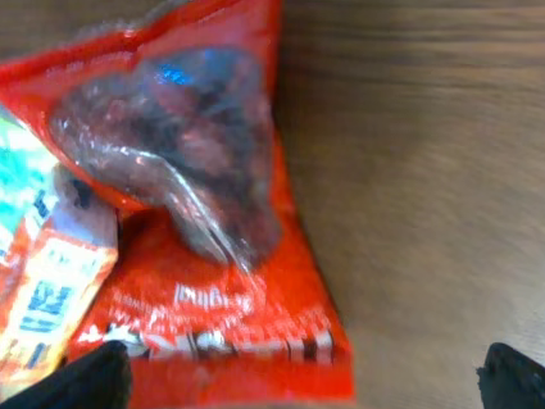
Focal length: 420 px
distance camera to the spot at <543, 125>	12.6 cm
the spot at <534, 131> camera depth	12.8 cm
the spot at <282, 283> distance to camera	14.5 cm
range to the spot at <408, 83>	14.1 cm
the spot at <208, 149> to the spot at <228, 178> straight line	1.1 cm
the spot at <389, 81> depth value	14.4 cm
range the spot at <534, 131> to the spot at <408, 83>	4.4 cm
